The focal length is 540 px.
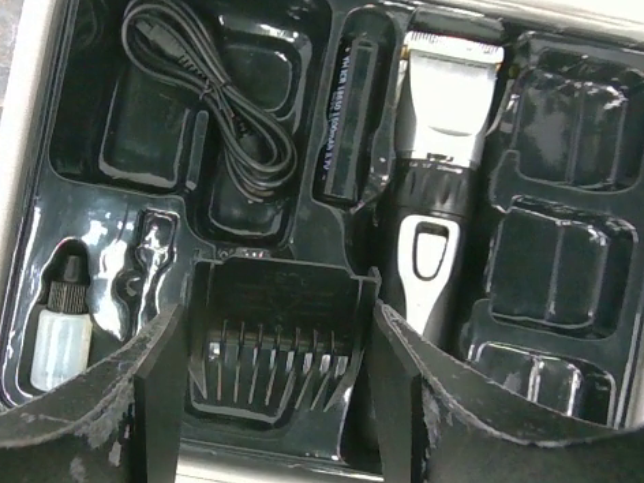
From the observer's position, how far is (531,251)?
234mm

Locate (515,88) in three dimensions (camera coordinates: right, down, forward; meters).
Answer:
(0.082, -0.066, 0.233)

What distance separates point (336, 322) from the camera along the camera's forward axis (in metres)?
0.144

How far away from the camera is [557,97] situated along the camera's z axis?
0.236m

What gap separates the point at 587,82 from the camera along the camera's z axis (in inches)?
9.28

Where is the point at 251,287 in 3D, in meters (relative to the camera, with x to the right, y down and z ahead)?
(-0.019, 0.012, 0.141)

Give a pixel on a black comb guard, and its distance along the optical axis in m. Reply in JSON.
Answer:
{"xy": [274, 358], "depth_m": 0.146}

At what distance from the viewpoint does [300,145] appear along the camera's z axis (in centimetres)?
23.0

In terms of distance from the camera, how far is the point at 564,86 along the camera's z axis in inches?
9.30

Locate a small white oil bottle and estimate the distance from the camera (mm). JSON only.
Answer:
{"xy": [63, 337], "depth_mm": 203}

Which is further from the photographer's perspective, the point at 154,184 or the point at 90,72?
the point at 154,184

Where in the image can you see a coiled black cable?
[212, 92]

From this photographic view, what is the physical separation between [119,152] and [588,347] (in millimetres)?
221

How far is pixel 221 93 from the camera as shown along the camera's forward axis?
8.92 inches

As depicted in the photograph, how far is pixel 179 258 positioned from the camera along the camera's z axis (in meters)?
0.207

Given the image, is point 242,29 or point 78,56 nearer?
point 78,56

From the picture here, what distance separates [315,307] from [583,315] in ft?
0.471

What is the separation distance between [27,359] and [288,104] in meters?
0.156

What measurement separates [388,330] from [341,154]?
0.107m

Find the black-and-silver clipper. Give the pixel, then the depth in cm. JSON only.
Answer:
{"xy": [434, 182], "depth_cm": 22.0}
